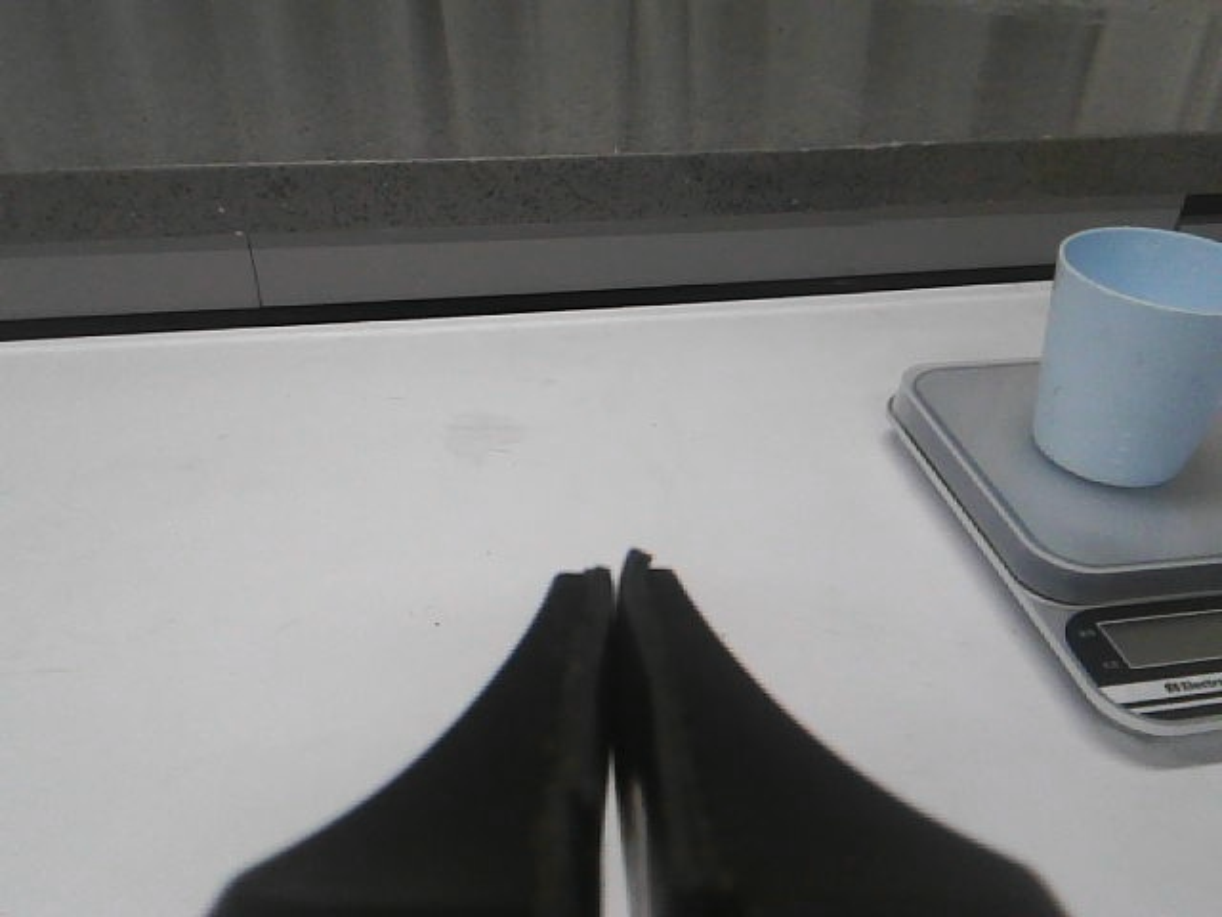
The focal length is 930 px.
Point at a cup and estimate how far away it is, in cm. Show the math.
Location: (1131, 371)
Edges: (1118, 484), (1149, 229)
Apparent size = √((1149 - 1118)² + (484 - 229)²) = 257 px
Actual size ≈ 10.2 cm
Distance from the camera = focal length · actual size / apparent size = 930 · 10.2 / 257 = 36.9 cm
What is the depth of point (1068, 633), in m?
0.329
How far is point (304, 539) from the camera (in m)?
0.391
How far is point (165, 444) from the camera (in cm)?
44.7
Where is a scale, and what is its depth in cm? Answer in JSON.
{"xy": [1114, 568], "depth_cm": 33.4}
